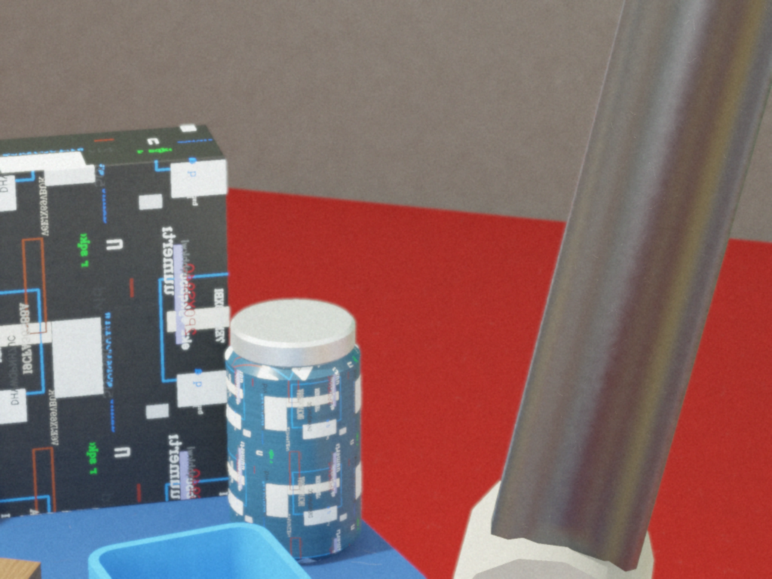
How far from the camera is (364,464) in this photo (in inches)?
124.98

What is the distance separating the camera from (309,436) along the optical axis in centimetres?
156.3

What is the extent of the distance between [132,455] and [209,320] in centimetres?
9.4

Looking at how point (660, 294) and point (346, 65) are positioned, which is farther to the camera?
point (346, 65)

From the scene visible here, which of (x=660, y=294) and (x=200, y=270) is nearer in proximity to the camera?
(x=660, y=294)

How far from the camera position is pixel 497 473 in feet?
10.34

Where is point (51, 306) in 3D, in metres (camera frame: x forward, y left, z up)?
(1.611, 0.191, -0.010)

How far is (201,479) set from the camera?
5.484ft

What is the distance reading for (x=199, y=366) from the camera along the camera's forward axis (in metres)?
1.65

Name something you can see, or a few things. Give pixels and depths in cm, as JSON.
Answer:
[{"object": "jar", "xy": [295, 425], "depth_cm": 155.9}]

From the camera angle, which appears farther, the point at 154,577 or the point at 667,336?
the point at 154,577

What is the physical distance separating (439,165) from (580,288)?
9.582ft

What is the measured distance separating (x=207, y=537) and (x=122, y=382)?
0.551 feet

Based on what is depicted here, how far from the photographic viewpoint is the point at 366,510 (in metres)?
3.06

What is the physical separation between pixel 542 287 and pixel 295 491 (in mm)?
2141

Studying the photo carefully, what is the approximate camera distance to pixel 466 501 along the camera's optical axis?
308.1 cm

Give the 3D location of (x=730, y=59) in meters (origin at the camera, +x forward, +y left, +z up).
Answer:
(1.006, -0.123, 0.082)

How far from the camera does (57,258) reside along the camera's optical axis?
1.60 m
